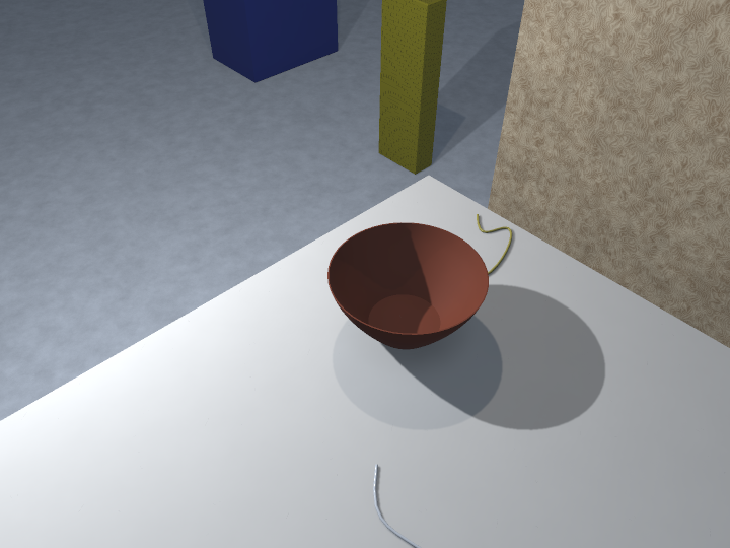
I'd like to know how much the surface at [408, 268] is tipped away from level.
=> Approximately 57°
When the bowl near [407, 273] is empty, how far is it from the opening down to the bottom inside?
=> Approximately 9 cm
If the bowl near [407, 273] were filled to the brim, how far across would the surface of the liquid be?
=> Approximately 20 cm
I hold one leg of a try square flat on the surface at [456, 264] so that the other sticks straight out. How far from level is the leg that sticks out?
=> Approximately 28°
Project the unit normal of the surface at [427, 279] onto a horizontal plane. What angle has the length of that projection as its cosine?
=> Approximately 35°
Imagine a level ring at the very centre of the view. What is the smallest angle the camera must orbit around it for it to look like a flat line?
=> Approximately 44°
